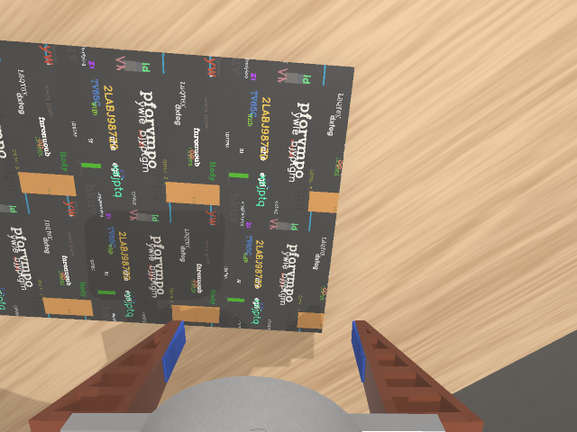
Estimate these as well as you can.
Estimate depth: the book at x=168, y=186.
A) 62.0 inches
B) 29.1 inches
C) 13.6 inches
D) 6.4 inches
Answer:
D) 6.4 inches
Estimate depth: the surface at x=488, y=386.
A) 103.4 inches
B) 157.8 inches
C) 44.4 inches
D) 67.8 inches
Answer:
C) 44.4 inches
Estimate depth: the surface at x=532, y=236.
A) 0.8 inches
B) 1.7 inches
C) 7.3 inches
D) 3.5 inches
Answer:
C) 7.3 inches
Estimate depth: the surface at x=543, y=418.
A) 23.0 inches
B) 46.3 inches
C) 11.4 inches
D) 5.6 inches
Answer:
B) 46.3 inches
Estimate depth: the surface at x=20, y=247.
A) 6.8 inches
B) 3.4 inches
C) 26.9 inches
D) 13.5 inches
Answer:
A) 6.8 inches
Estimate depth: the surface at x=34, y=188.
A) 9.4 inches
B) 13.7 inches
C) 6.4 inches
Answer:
C) 6.4 inches
